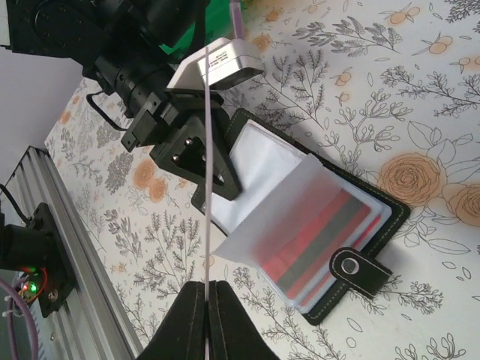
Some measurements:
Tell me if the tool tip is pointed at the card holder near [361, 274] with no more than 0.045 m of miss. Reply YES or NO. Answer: NO
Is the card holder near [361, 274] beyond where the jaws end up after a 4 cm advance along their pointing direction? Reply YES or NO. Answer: YES
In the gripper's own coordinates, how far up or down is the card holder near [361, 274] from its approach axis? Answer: down 0.063 m
